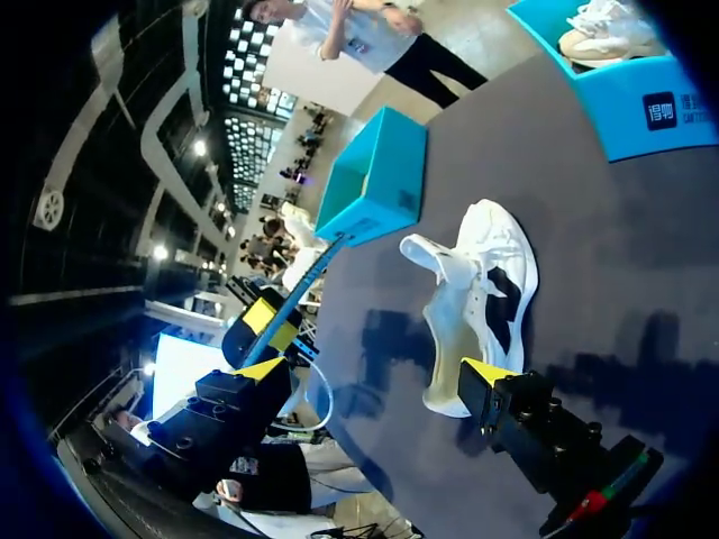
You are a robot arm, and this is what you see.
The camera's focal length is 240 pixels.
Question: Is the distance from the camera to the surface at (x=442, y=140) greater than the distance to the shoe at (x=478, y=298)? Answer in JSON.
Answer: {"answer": true}

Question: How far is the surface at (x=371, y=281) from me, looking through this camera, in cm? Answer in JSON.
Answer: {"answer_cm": 63.9}

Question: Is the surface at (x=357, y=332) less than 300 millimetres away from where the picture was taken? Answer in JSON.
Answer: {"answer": false}

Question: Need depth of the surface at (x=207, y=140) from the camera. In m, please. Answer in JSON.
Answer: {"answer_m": 5.140}

